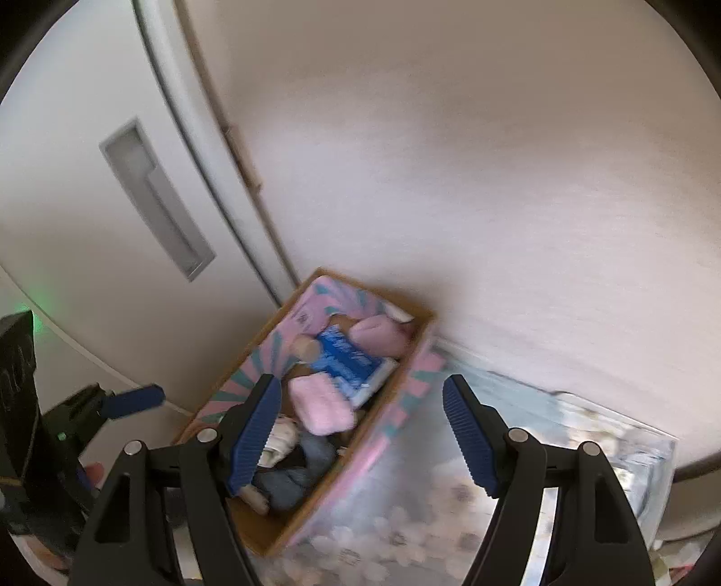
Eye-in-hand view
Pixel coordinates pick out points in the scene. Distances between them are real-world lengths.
The straight-line distance between the point at (190, 121) and the point at (207, 320) is twenty-six centimetres.
The Euclidean distance from the point at (435, 382) to the point at (322, 367) measures fifteen centimetres.
Relative to the camera, the point at (571, 304) sits at a depth of twenty centimetres.
The estimated depth of the point at (504, 362) from the camera is thirty-two centimetres.
The distance from the camera to the point at (533, 408) is twenty-nine centimetres.
In camera coordinates, the point at (322, 367) has a depth of thirty-six centimetres.
The distance between the lens and the point at (190, 121) is twenty-one centimetres.
